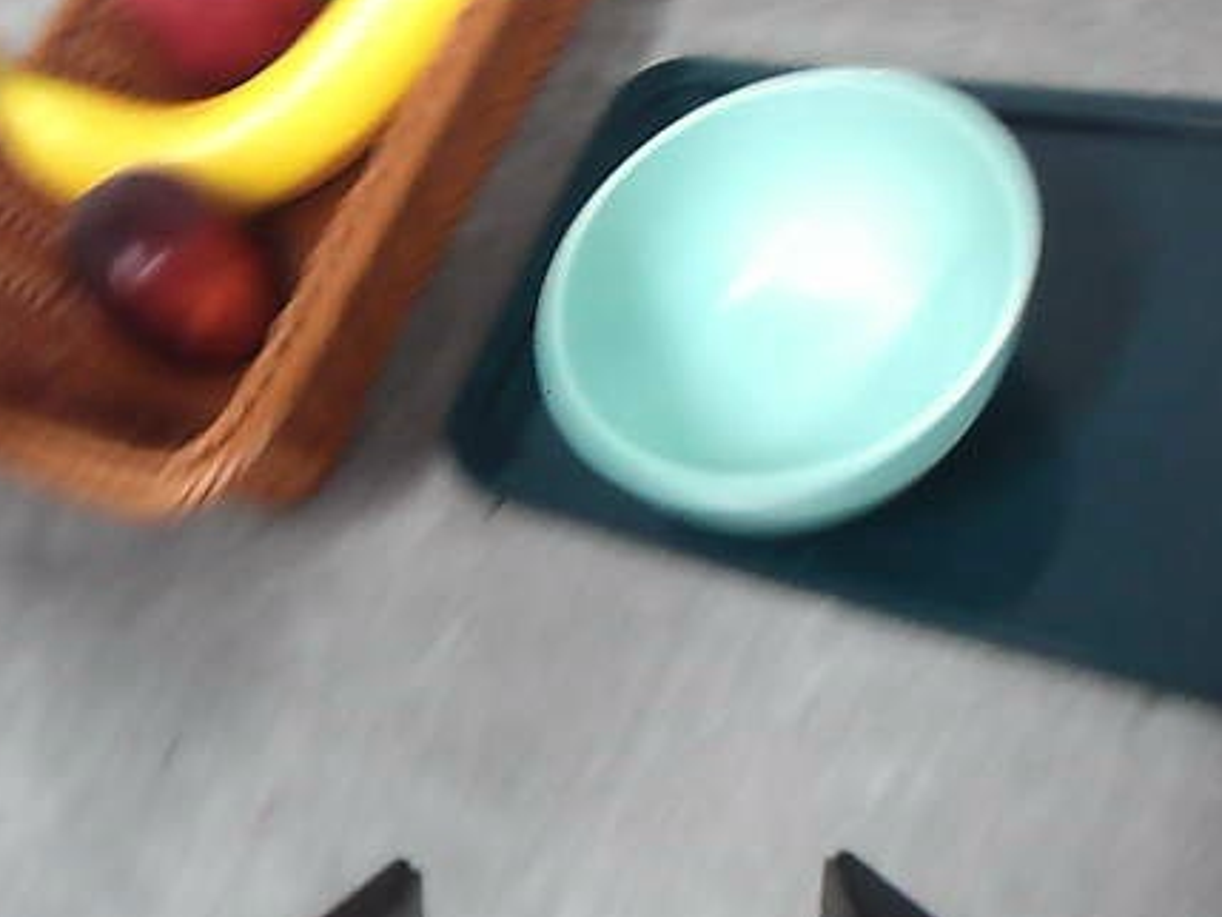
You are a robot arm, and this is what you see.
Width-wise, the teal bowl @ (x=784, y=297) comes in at 12.5 centimeters.
